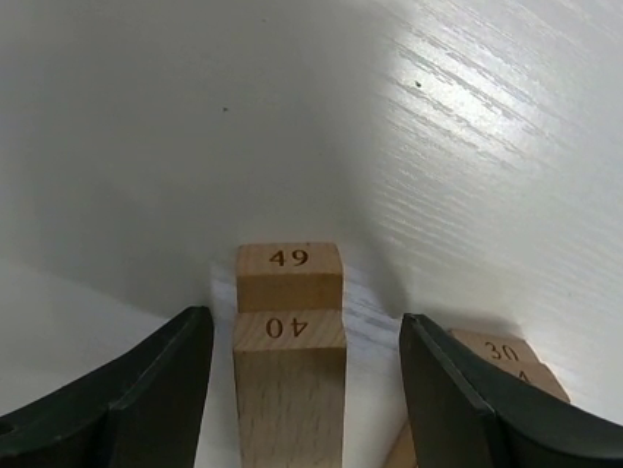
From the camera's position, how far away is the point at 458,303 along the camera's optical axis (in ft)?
0.506

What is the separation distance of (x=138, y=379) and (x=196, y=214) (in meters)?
0.051

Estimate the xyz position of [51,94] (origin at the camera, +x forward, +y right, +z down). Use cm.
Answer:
(12.1, -5.5, -2.9)

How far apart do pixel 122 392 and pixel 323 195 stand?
0.067 meters

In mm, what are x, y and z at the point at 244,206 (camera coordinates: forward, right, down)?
(136, -16, -6)

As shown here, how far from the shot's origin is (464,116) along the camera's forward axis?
0.428 feet

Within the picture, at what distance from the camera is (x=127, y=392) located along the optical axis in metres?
0.089

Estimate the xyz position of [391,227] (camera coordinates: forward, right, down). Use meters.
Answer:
(0.142, 0.020, -0.002)

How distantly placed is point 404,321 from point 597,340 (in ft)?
0.213

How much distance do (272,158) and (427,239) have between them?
4.4cm

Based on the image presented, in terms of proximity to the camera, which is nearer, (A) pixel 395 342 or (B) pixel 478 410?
(B) pixel 478 410

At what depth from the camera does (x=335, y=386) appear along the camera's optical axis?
127mm

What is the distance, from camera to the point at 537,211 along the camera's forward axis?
143 mm

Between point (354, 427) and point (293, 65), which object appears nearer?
point (293, 65)

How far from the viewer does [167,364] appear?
4.14 inches

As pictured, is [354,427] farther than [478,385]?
Yes

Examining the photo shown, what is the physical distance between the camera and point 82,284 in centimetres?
14.2

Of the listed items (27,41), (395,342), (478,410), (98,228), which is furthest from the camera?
(395,342)

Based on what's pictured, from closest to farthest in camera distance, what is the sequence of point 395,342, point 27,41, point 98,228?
point 27,41 < point 98,228 < point 395,342

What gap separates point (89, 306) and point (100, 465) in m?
0.079

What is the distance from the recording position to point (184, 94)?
4.84 inches

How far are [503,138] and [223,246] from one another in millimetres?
71

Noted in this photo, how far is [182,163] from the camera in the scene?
130 millimetres
